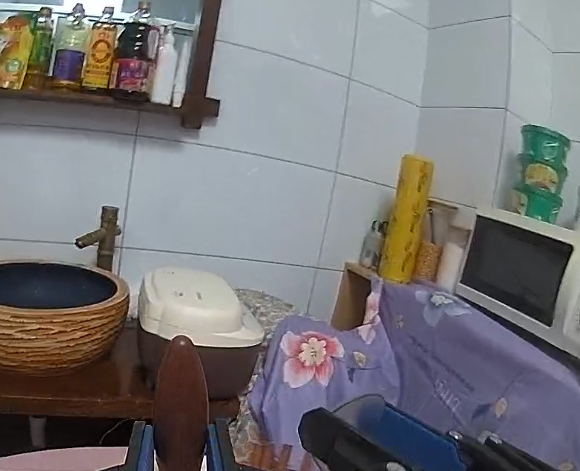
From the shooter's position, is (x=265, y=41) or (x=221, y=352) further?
(x=265, y=41)

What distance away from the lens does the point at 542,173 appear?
100.8 centimetres

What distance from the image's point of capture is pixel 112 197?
109.6 cm

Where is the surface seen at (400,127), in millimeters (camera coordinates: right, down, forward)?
(374, -363, 1455)

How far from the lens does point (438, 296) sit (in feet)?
3.622

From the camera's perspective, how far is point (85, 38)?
92.8 centimetres

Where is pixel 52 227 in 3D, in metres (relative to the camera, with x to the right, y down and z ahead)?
(-0.591, -0.035, 1.035)

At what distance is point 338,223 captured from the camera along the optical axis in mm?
1413

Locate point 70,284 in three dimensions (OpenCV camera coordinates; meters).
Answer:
(-0.501, 0.102, 0.951)

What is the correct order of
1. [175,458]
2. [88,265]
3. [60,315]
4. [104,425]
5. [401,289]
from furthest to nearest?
[401,289], [88,265], [104,425], [60,315], [175,458]

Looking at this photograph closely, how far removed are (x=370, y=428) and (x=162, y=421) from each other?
0.100m

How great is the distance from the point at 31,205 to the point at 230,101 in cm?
58.8

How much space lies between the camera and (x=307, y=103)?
1.294 metres

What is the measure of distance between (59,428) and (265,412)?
0.489m

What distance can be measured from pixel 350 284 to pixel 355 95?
58.7cm

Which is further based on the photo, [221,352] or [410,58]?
[410,58]

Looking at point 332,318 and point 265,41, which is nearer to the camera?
point 265,41

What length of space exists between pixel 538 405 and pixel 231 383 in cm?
61.4

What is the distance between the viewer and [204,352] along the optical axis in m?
0.741

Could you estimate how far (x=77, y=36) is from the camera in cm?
91.8

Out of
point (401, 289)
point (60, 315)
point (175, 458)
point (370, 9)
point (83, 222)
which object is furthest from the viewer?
point (370, 9)

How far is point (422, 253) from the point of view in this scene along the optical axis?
1286 mm

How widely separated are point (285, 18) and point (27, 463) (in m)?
1.245
